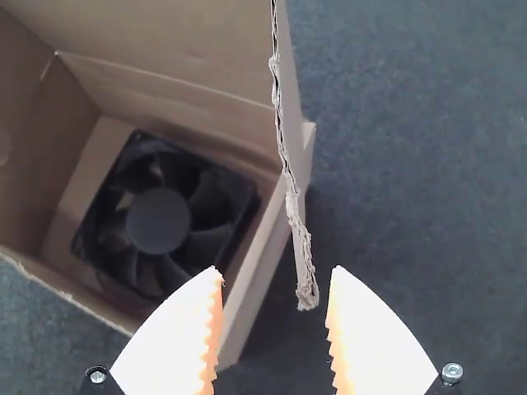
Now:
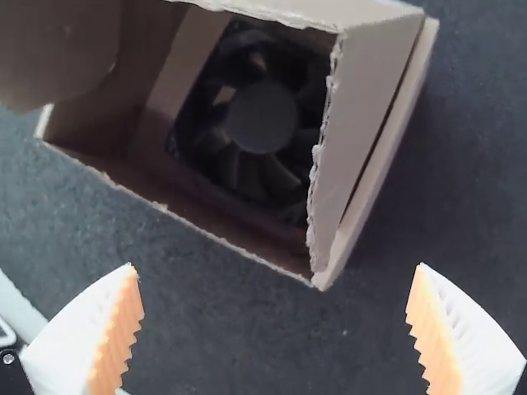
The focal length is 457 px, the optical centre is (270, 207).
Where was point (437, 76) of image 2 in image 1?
[325, 181]
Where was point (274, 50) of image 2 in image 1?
[171, 159]
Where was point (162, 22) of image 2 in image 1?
[75, 127]
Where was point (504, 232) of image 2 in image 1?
hidden
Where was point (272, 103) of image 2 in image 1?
[166, 208]
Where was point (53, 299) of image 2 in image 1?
out of view
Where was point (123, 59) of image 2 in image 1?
[39, 159]
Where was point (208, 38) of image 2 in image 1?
[115, 146]
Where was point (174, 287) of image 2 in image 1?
[81, 376]
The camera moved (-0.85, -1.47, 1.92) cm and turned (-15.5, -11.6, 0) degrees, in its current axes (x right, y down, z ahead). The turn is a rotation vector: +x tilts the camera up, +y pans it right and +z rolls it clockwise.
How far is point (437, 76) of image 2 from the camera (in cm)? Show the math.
Same point in image 1: (325, 181)
Lens distortion: too large to triangulate
Depth by eye ≈ 25.2 cm
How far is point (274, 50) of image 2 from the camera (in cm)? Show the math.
Same point in image 1: (171, 159)
Lens distortion: too large to triangulate
Depth by eye ≈ 24.7 cm
